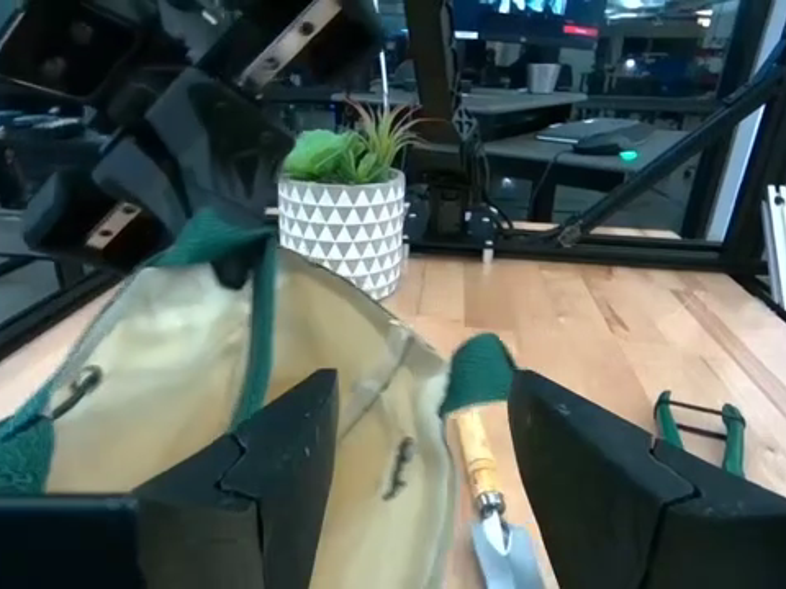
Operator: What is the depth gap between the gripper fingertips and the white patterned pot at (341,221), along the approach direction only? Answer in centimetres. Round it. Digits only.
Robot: 41
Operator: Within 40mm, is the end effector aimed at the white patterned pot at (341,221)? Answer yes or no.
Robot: no
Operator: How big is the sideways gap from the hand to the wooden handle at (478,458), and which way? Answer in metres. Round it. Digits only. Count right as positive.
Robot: +0.06
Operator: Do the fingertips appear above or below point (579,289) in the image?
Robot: below
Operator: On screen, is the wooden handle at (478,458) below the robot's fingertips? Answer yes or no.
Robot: yes
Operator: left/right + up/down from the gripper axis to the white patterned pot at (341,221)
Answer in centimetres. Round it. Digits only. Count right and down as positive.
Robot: (-4, +5)
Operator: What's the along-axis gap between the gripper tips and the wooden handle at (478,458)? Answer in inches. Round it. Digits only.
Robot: 7
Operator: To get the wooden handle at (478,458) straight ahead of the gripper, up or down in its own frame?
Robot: down
